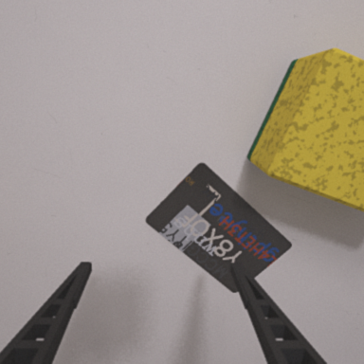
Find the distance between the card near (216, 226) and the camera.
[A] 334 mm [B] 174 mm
[B]

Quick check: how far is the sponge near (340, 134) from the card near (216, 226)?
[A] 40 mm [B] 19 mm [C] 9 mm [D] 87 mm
[D]

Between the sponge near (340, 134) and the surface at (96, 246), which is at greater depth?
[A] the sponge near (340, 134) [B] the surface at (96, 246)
[B]

